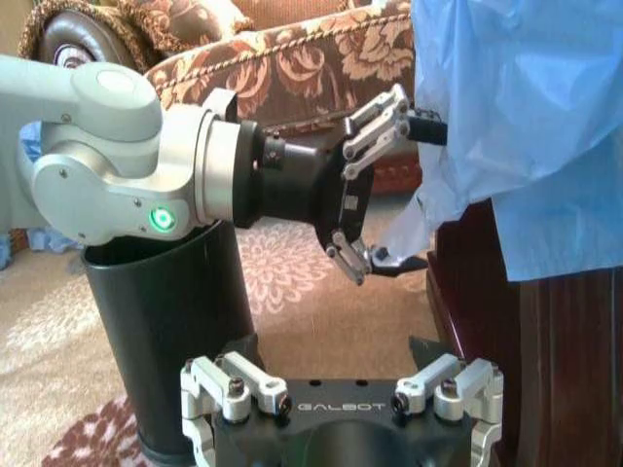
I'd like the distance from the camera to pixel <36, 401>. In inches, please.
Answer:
It's about 25.1 in away.
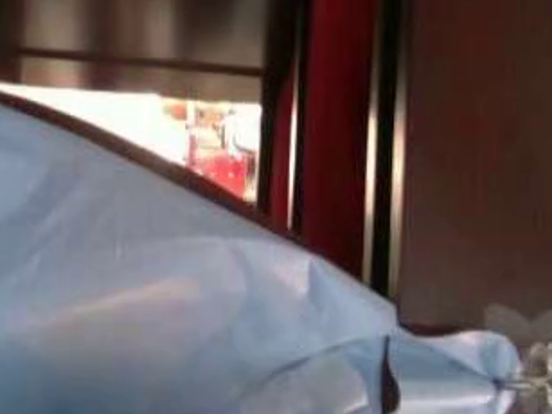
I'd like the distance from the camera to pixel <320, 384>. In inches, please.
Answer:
It's about 9.2 in away.
